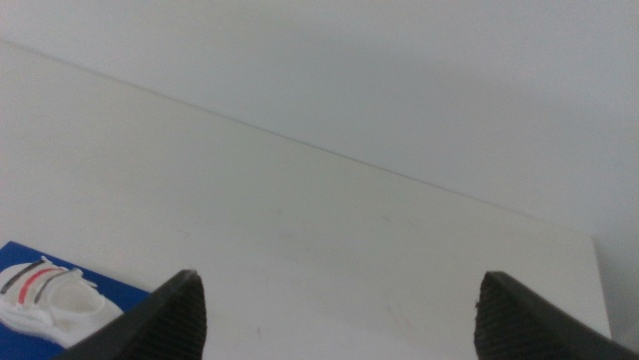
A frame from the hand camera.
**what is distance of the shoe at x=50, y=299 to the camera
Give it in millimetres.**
358 millimetres

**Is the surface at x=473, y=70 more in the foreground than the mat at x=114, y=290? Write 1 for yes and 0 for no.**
0

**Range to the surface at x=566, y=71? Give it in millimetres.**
501 millimetres

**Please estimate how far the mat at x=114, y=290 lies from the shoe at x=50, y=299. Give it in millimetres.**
71 millimetres

